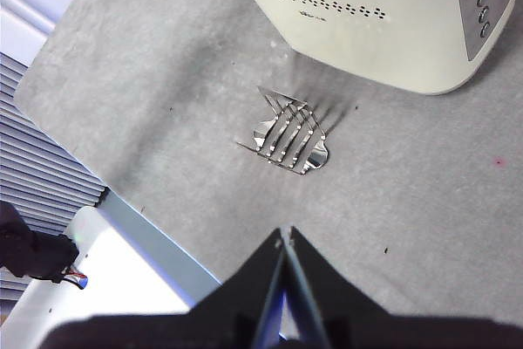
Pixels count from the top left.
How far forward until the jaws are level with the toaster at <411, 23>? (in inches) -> 8.6 in
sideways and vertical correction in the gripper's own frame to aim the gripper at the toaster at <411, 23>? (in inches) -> right: 3.8 in, up: 2.4 in
